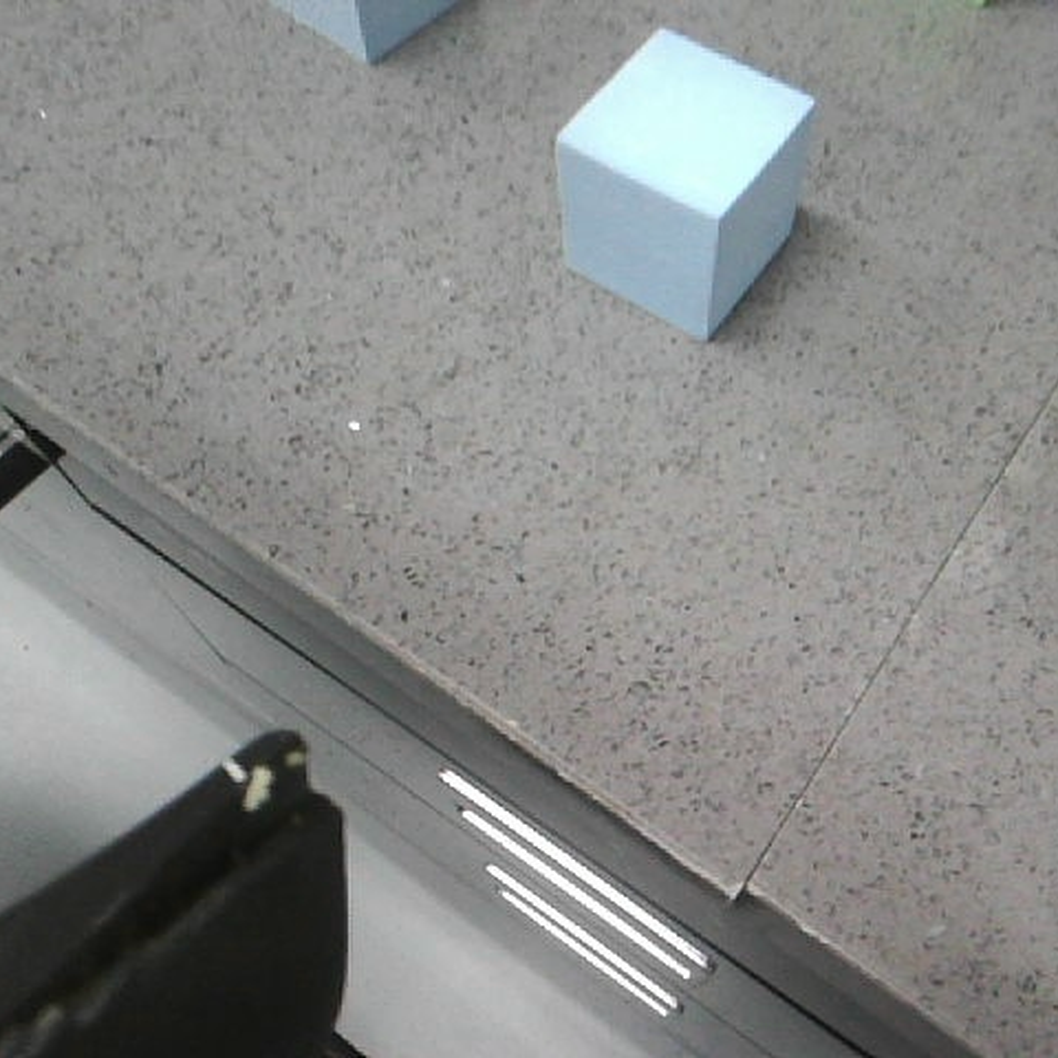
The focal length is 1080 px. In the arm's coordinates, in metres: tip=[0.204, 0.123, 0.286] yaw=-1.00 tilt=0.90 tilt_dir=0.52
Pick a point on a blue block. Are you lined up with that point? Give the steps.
Blue block: at (679, 166)
Spot straight below the gripper: (666, 1008)
Error right in the image ≈ 0.004 m
Error up in the image ≈ 0.219 m
Image right, in the arm's axes = (cos(yaw), sin(yaw)) = (cos(-1.00), sin(-1.00)) = (0.540, -0.841)
Image up, in the arm's axes = (-sin(yaw), cos(yaw)) = (0.841, 0.540)
Move = error right × image right + error up × image up = 0.004 × (0.540, -0.841) + 0.219 × (0.841, 0.540) = (0.186, 0.115) m
Target = tip + move = (0.204, 0.123) + (0.186, 0.115) = (0.390, 0.238) m
Distance to move = √(0.186² + 0.115²) = 0.219 m
Lined up (within 0.02 m)? 0.219 ≥ 0.02, so no
